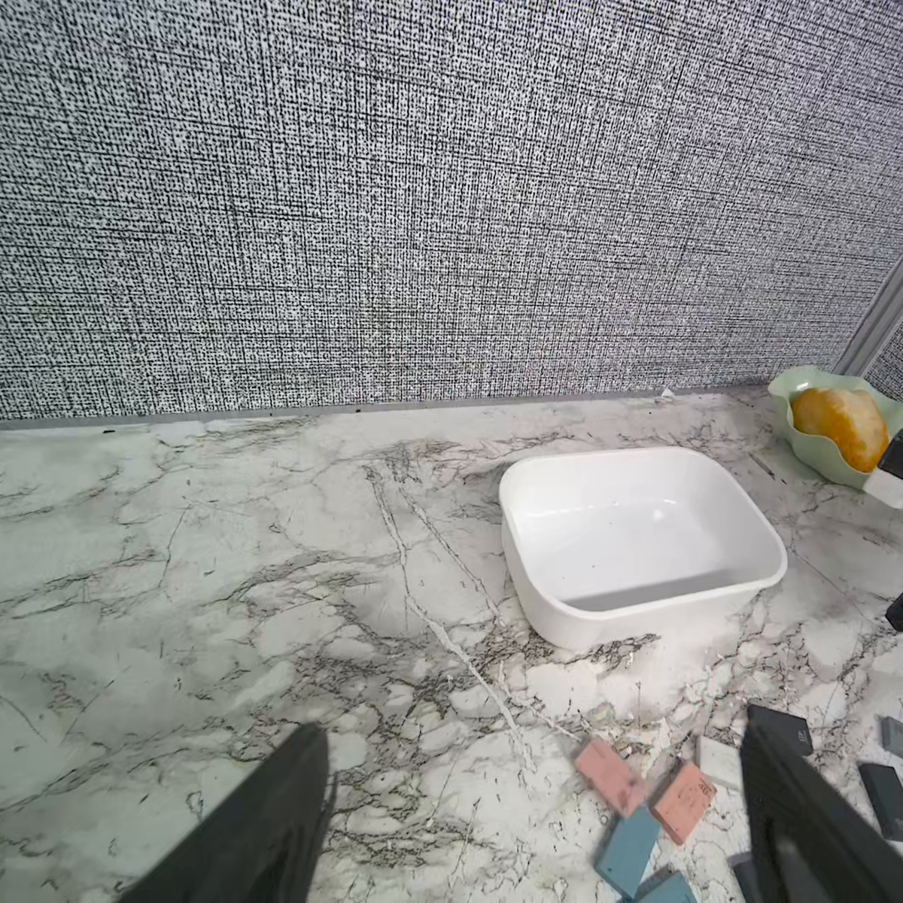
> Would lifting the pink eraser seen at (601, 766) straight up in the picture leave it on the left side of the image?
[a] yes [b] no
[b]
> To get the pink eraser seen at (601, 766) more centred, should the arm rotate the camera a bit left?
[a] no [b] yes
[a]
